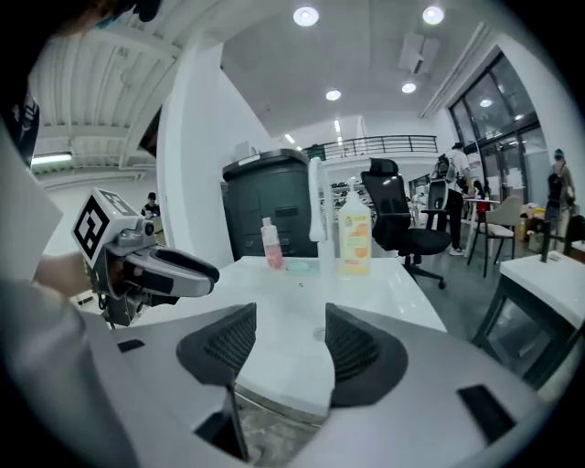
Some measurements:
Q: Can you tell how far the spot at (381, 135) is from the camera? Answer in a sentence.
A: Looking through the camera, the spot at (381, 135) is about 4.13 m away.
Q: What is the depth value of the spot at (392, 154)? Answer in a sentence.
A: The z-distance from the camera to the spot at (392, 154) is 4.13 m.
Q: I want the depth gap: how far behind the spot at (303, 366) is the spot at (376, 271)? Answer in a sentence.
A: Along the optical axis, the spot at (376, 271) is offset behind the spot at (303, 366) by 0.23 m.
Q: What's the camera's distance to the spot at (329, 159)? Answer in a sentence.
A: The estimated depth of the spot at (329, 159) from the camera is 5.01 m.
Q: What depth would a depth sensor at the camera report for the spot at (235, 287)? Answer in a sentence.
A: From the lens, the spot at (235, 287) is about 0.44 m away.
